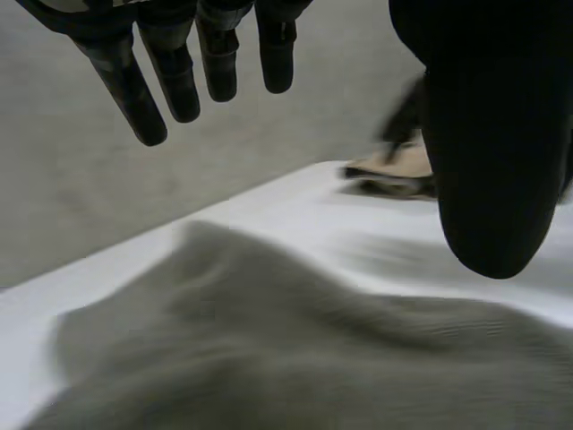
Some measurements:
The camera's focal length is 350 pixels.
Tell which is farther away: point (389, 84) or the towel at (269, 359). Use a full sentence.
Comparing point (389, 84) with the towel at (269, 359), the object at greater depth is point (389, 84).
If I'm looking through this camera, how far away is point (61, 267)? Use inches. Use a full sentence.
Measured from the camera, point (61, 267) is 23.6 inches away.
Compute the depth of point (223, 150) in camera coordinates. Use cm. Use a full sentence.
The camera is separated from point (223, 150) by 79.6 centimetres.
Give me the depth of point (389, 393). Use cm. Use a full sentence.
Point (389, 393) sits 22.0 centimetres from the camera.
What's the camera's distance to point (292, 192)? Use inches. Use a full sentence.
The camera is separated from point (292, 192) by 28.9 inches.
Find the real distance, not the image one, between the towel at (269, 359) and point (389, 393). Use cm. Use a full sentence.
distance from the towel at (269, 359) to point (389, 393) is roughly 9.3 centimetres
